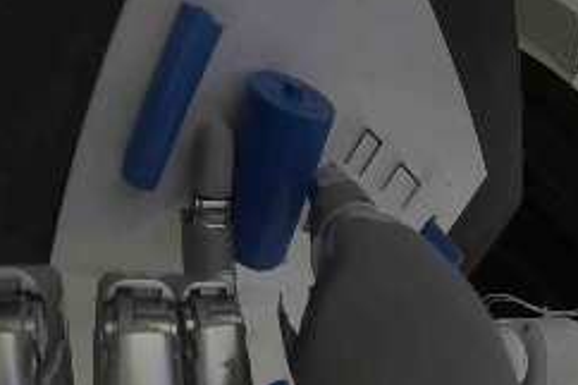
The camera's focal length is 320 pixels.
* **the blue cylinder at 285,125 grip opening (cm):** 2.8
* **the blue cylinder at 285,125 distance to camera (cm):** 10.3
